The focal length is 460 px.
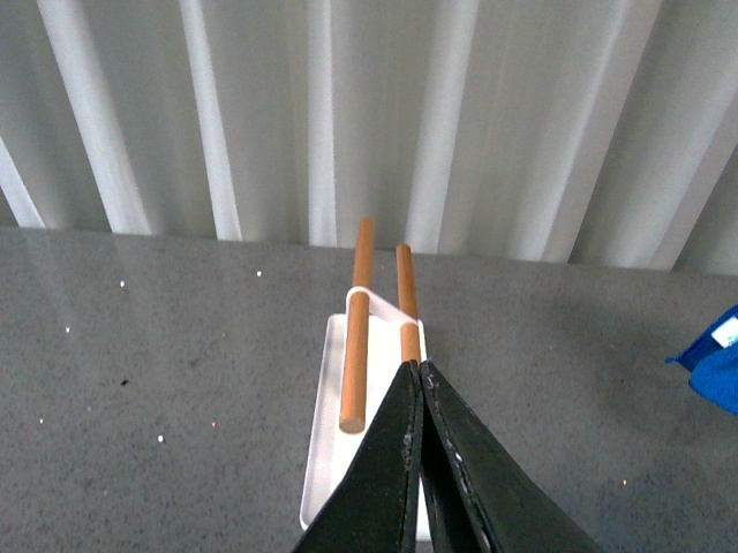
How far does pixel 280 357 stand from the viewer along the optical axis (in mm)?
482

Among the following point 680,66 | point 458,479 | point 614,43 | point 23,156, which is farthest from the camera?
point 23,156

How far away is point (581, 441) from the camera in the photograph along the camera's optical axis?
41.4 centimetres

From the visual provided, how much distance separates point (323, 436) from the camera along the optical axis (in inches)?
15.70

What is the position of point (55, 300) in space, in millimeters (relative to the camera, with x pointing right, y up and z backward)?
(-374, -20, -546)

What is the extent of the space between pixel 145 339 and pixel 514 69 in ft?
1.726

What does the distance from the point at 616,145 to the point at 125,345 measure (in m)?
0.662

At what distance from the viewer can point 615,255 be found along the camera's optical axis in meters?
0.695

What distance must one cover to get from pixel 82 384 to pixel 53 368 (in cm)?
4.3

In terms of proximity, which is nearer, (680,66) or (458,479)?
(458,479)

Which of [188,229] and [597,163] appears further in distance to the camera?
[188,229]

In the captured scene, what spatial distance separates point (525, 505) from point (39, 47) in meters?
0.743

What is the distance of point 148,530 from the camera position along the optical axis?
0.327m

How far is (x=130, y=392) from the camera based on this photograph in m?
0.433

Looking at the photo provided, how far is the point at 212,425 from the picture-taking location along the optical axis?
0.406 meters

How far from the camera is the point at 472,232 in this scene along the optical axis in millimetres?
685

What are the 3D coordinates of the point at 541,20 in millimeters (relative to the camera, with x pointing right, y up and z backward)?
(195, 298, -514)
